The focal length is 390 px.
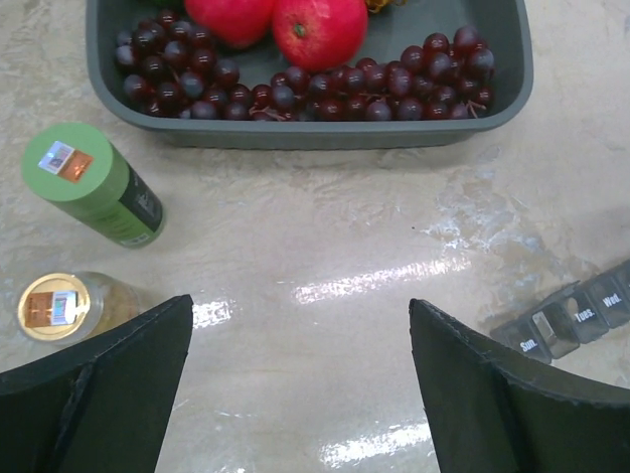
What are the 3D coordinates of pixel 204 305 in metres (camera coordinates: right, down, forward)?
(-0.086, 0.054, 0.308)

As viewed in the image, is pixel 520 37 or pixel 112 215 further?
pixel 520 37

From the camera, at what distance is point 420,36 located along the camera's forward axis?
0.388 m

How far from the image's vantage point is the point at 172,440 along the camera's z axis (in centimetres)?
28.1

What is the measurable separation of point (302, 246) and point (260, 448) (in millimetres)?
156

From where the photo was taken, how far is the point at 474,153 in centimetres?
36.1

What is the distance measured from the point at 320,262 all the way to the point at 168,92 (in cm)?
17.5

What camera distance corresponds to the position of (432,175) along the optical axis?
35.2cm

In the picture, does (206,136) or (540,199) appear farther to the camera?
(540,199)

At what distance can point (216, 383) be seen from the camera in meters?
0.293

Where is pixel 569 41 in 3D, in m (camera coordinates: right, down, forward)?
(0.267, -0.205, 0.405)

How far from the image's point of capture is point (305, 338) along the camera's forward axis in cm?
30.6

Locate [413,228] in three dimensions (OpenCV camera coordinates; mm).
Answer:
(85, -6, 337)

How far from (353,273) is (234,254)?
9.8 centimetres

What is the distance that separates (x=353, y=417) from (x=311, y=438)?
0.035m

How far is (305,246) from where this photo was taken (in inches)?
12.85

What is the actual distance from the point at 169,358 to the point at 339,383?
0.659ft

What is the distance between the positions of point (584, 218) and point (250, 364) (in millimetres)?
321

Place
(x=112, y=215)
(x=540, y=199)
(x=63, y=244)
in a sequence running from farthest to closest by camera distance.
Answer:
(x=540, y=199), (x=63, y=244), (x=112, y=215)

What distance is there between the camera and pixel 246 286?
314 mm

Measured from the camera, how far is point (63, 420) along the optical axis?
73mm

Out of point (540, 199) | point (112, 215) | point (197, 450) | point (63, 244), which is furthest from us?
point (540, 199)
